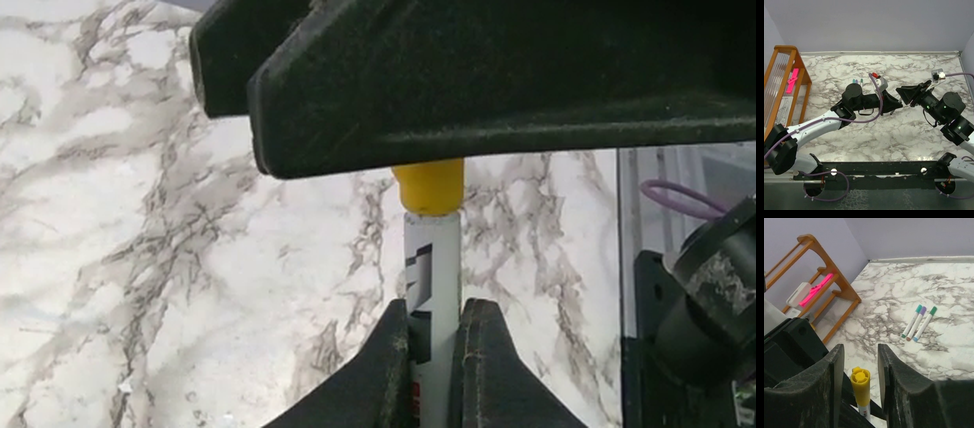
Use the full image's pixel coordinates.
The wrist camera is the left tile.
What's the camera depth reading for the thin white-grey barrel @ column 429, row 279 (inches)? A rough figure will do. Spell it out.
five inches
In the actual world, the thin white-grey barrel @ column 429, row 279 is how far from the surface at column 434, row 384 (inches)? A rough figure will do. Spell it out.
one inch
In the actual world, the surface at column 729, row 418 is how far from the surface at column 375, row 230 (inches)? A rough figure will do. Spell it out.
twelve inches
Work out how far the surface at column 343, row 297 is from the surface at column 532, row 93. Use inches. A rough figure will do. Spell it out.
fifteen inches
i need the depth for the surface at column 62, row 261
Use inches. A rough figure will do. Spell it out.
eighteen inches
